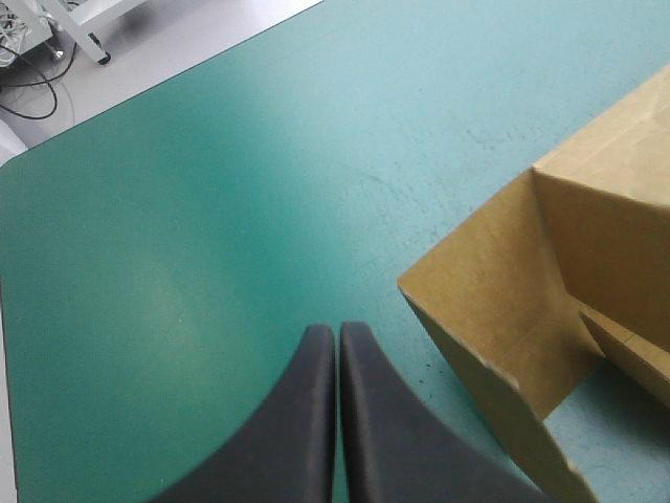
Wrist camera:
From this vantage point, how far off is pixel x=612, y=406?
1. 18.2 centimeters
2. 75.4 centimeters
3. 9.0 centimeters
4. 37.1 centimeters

4

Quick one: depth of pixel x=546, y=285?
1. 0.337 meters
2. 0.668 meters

1

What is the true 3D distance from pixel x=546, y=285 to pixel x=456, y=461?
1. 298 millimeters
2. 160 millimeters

1

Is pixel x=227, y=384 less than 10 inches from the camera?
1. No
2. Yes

1

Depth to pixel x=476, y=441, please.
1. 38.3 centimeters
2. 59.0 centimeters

1

